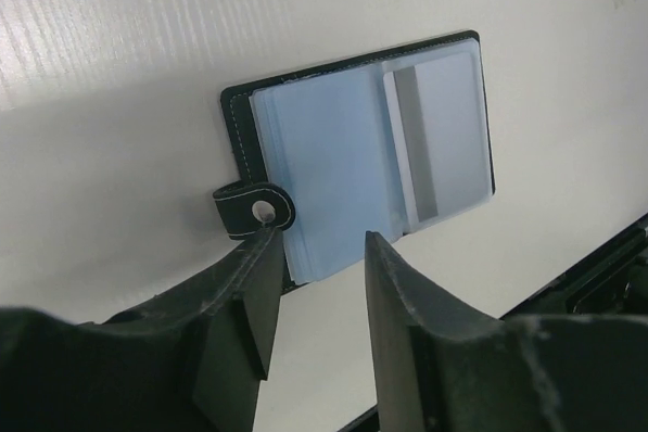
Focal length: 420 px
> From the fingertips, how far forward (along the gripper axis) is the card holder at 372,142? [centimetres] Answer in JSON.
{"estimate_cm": 7.1}
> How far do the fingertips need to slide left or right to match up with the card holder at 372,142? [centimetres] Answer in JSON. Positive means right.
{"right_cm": 2.4}
